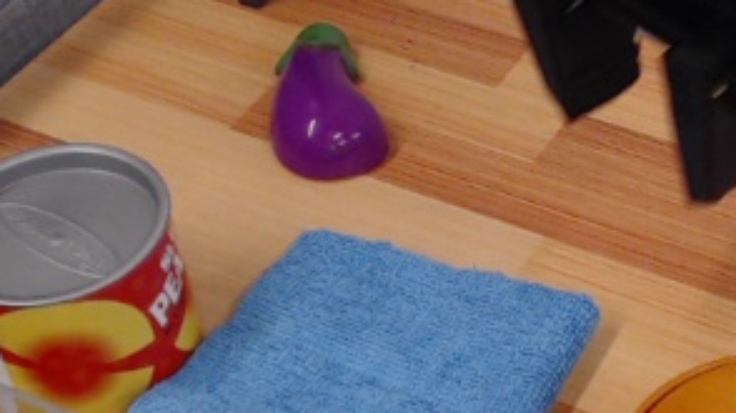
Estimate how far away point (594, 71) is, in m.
0.410
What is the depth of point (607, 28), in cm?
40.5
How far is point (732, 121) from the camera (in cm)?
35.0
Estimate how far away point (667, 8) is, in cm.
35.6
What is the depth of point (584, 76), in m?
0.409
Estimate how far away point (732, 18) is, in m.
0.338
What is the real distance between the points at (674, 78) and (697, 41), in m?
0.011
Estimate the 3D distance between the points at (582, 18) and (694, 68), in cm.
6.8
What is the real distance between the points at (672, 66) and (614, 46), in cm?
6.7
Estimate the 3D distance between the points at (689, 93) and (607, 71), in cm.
7.1
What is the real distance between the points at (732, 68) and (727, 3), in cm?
1.9
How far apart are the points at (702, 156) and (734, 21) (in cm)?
3.6
